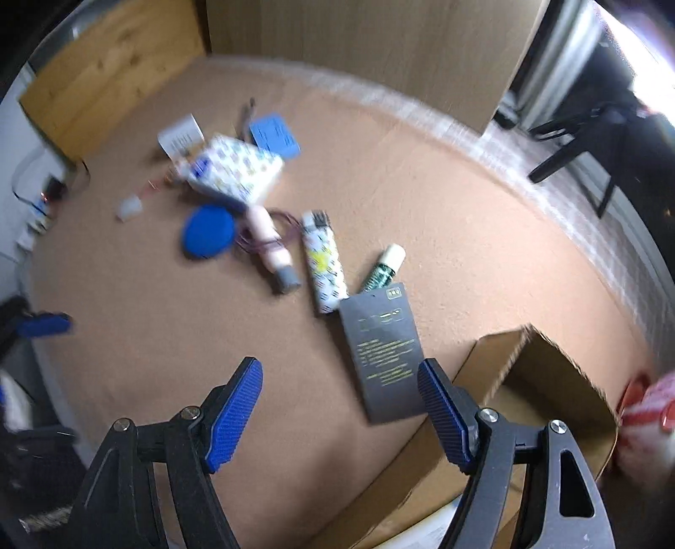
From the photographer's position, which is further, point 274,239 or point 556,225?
point 556,225

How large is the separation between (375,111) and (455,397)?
28.9 centimetres

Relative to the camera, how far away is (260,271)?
19.5 centimetres

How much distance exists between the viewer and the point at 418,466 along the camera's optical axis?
12.5cm

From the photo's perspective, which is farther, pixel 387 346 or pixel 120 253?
pixel 120 253

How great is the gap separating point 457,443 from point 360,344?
0.356 ft

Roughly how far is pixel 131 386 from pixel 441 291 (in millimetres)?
283

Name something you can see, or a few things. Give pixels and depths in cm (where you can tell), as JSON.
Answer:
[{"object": "cardboard box", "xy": [561, 380]}, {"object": "dark grey flat carton", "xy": [386, 351], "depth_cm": 17.2}, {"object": "pale cap", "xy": [392, 256], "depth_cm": 18.3}, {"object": "patterned lighter", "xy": [323, 262], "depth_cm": 18.6}]

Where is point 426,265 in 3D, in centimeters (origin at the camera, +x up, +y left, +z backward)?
(2.2, -6.9, -19.7)

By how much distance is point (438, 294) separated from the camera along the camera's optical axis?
19.2cm

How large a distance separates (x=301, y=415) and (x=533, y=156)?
1.314 feet

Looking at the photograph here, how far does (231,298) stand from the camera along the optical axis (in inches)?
7.46

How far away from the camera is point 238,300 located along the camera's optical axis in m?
0.189

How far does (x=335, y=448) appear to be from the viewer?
0.540 feet

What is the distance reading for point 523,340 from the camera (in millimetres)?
120

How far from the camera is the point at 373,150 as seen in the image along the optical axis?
0.735 feet

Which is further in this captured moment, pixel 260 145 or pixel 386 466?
pixel 260 145

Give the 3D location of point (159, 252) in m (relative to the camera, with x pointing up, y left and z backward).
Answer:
(0.037, 0.167, -0.199)
